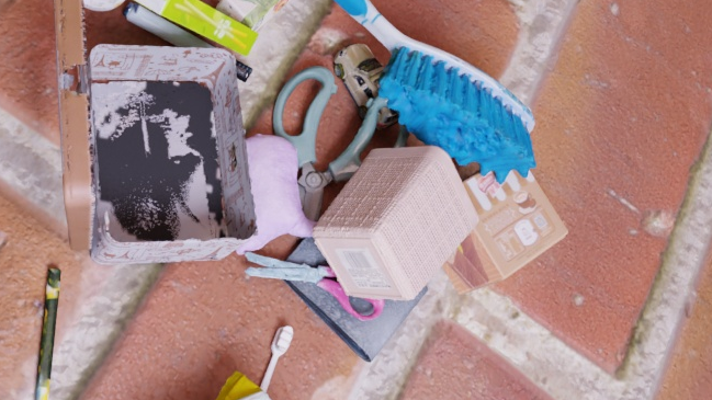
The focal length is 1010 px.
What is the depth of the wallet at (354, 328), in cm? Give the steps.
Opposite edges: (295, 245), (400, 326)
Real size across the line of sight ≈ 12.1 cm
Size in pixels = √((400 − 295)² + (326 − 245)²) = 133 px
Depth = focal length × real size / size in pixels = 1010 × 12.1 / 133 = 91.9 cm
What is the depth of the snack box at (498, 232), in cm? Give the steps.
Opposite edges: (444, 269), (550, 202)
Real size across the line of sight ≈ 11.9 cm
Size in pixels = √((550 − 444)² + (269 − 202)²) = 125 px
Depth = focal length × real size / size in pixels = 1010 × 11.9 / 125 = 96.2 cm
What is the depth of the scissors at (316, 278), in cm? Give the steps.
Opposite edges: (244, 253), (382, 309)
Real size across the line of sight ≈ 13.3 cm
Size in pixels = √((382 − 244)² + (309 − 253)²) = 149 px
Depth = focal length × real size / size in pixels = 1010 × 13.3 / 149 = 90.2 cm
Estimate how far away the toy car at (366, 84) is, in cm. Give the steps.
Opposite edges: (345, 46), (393, 124)
Real size across the line of sight ≈ 8.9 cm
Size in pixels = √((393 − 345)² + (124 − 46)²) = 92 px
Depth = focal length × real size / size in pixels = 1010 × 8.9 / 92 = 97.7 cm
